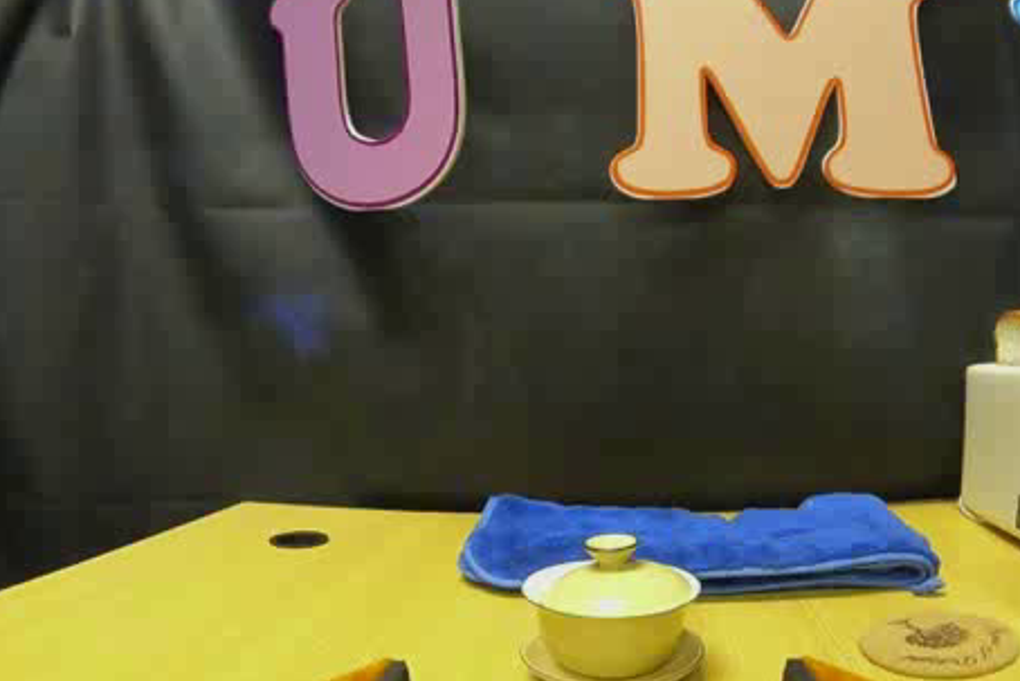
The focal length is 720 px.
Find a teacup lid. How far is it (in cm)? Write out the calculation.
Location: (614, 587)
Endpoints: (553, 575), (688, 575)
Apparent size = 688 - 553 = 135 px
True size: about 6.4 cm
Distance = focal length * true size / apparent size = 720 * 6.4 / 135 = 34.1 cm
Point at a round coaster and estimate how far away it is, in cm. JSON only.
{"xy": [924, 643], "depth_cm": 33.0}
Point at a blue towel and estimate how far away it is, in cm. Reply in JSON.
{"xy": [834, 542], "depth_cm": 44.9}
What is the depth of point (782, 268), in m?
0.627
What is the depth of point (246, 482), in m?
0.686
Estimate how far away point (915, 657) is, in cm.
31.4
